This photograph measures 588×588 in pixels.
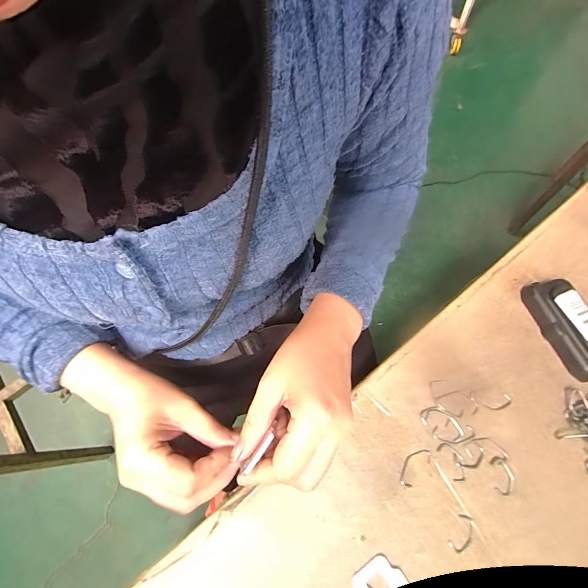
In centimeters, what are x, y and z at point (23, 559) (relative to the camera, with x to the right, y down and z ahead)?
(-80.1, 78.5, 91.5)

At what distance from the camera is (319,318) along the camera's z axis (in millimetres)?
237

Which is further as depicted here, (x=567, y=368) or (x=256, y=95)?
(x=567, y=368)

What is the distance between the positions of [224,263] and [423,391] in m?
0.257

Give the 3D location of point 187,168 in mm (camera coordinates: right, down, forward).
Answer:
(-53, -62, 154)

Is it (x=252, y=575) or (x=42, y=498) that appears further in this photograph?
(x=42, y=498)

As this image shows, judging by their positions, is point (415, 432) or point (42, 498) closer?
point (415, 432)

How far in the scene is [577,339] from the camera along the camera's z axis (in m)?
0.317

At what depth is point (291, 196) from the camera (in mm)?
175

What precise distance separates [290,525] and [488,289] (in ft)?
1.082

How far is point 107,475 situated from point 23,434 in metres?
0.361

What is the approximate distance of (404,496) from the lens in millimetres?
288

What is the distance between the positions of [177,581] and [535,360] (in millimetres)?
410

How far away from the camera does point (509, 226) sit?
130.1 cm

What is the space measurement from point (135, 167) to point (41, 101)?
0.127ft

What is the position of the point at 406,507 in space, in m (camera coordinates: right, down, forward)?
(0.104, 0.197, 0.285)

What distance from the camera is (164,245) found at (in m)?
0.165

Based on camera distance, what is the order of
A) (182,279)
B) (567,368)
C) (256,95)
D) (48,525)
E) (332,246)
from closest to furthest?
1. (256,95)
2. (182,279)
3. (332,246)
4. (567,368)
5. (48,525)

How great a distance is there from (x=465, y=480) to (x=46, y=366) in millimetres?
385

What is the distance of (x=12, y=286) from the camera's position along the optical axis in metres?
0.169

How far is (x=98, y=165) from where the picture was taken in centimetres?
14.8

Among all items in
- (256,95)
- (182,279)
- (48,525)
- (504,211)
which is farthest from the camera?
(504,211)

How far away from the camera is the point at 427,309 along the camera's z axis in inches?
56.94
